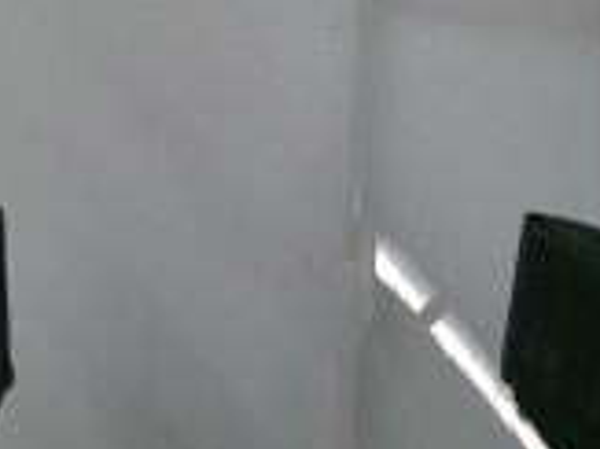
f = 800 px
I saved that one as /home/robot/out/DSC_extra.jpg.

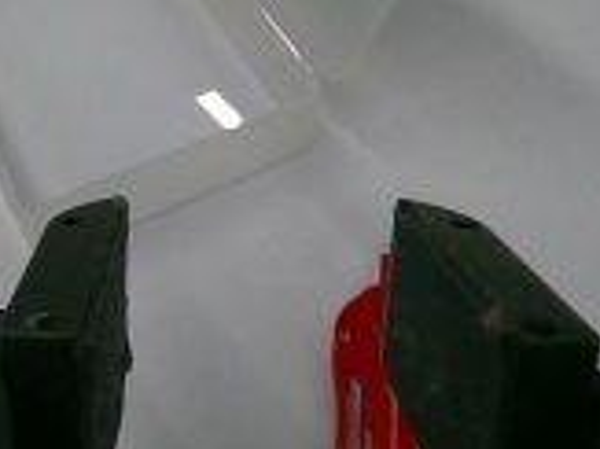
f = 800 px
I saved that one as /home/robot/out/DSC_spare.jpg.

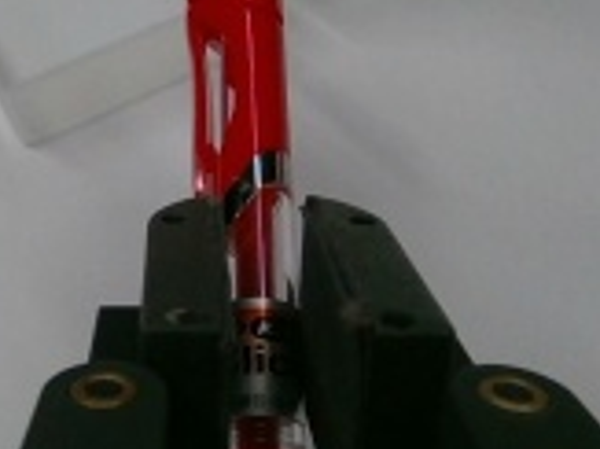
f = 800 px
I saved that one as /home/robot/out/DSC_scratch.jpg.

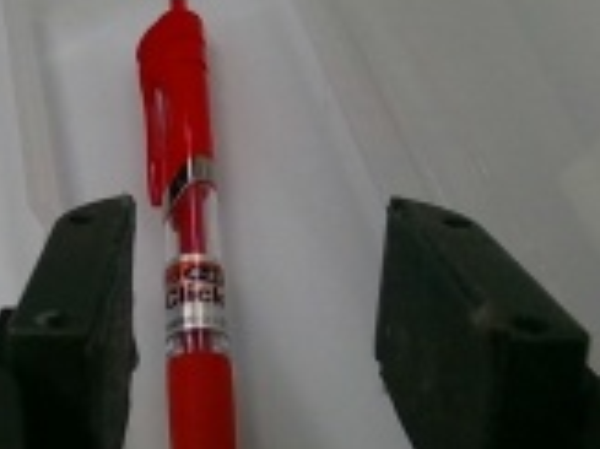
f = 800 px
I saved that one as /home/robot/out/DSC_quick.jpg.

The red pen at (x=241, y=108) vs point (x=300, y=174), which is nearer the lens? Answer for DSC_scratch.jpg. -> the red pen at (x=241, y=108)
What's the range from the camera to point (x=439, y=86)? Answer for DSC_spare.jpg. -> 20.1cm
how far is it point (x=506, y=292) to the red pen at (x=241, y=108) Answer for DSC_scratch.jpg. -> 8.0cm
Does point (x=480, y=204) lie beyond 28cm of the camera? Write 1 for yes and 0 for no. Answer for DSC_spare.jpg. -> 0
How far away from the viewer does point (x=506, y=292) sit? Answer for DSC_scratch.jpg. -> 15.8cm
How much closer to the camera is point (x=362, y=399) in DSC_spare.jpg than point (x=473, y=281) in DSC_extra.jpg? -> 4.4cm
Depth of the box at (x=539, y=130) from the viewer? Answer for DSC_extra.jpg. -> 21.4cm
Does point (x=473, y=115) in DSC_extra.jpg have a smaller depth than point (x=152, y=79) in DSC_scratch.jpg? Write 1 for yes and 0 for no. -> 0
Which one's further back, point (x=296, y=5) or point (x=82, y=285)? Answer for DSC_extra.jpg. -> point (x=296, y=5)
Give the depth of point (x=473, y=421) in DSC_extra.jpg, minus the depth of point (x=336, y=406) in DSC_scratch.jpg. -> 10.1cm
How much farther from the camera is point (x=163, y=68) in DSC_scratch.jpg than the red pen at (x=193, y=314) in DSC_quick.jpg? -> 3.6cm
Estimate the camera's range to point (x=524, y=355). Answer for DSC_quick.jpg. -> 7.4cm
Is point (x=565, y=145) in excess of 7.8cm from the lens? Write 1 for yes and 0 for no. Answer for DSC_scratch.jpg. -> 1
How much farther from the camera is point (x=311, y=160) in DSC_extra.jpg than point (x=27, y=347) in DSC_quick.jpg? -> 13.1cm
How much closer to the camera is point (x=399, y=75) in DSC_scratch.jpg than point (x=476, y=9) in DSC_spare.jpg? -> 3.0cm
